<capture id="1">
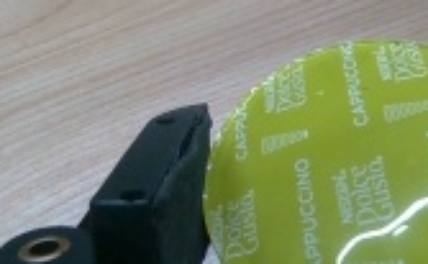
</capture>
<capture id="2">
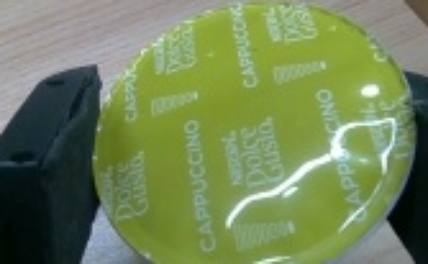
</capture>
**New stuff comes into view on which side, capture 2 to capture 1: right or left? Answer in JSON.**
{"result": "left"}

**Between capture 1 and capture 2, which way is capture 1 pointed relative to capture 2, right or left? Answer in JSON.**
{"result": "left"}

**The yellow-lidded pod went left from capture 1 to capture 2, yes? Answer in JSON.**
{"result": "yes"}

